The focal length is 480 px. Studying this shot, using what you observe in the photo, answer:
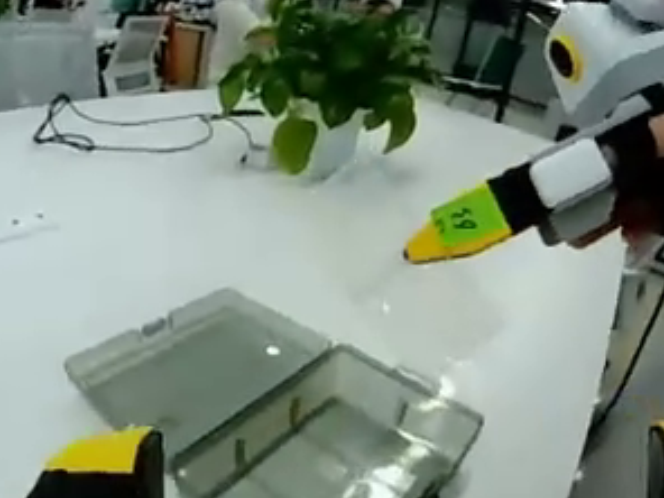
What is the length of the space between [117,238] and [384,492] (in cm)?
38.2

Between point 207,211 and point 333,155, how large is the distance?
25.1cm

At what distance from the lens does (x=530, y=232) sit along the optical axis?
72.8 centimetres

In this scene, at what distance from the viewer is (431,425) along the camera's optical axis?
0.297 meters

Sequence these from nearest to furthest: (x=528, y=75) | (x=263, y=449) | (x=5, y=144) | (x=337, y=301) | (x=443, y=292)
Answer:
(x=263, y=449)
(x=337, y=301)
(x=443, y=292)
(x=5, y=144)
(x=528, y=75)

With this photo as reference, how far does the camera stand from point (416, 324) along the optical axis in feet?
1.460

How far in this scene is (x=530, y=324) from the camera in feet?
1.553

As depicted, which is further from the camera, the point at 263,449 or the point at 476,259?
the point at 476,259

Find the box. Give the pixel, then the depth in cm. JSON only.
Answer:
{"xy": [279, 427], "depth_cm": 29.4}

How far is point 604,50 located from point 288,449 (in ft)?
0.974

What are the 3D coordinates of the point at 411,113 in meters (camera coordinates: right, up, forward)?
(0.119, 0.208, 0.698)

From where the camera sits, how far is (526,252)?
0.644 meters

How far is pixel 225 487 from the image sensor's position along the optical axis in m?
0.252

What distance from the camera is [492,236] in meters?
0.194

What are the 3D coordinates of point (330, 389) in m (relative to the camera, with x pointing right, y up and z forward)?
(-0.003, -0.100, 0.330)

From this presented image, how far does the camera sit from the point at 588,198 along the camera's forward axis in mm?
182

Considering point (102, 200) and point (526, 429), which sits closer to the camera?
point (526, 429)

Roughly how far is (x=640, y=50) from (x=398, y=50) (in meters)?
0.529
